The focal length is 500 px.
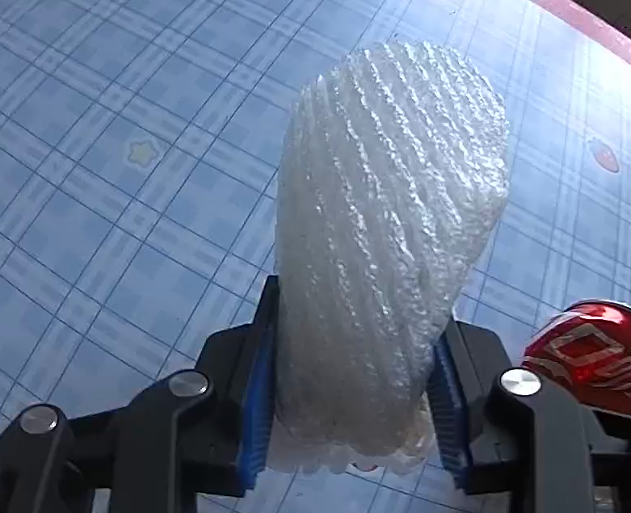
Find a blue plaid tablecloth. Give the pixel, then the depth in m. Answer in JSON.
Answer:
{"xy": [28, 104], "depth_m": 0.228}

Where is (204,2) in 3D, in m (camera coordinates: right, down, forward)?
(-0.073, -0.157, 0.279)

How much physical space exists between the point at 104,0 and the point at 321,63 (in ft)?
0.481

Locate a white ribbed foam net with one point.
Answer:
(392, 217)

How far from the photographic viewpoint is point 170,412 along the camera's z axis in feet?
0.239

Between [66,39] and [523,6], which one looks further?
[523,6]

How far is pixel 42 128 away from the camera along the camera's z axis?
22.5 centimetres

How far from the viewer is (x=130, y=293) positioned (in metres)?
0.209

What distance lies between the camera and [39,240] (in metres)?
0.206

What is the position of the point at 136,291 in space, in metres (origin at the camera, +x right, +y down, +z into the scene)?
(-0.079, 0.017, 0.211)

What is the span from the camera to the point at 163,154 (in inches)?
9.31

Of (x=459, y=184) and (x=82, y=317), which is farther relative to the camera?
(x=82, y=317)

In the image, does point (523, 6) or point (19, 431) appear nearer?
point (19, 431)

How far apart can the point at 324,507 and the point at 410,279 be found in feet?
0.489

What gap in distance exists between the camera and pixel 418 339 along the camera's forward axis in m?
0.091

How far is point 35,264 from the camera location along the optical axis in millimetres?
202

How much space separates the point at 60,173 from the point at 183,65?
9.3 centimetres

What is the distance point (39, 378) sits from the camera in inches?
7.31

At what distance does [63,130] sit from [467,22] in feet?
0.943

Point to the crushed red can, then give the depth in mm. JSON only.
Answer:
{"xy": [598, 355], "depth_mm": 198}
